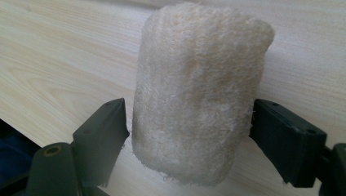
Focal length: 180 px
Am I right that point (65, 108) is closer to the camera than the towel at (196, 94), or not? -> no
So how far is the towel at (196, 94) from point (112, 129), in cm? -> approx. 4.2 cm
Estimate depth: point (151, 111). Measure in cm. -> approx. 7.4 cm
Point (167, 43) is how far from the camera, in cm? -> approx. 6.5 cm
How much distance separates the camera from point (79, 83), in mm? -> approx. 180 mm
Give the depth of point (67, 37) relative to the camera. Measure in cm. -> approx. 18.1 cm
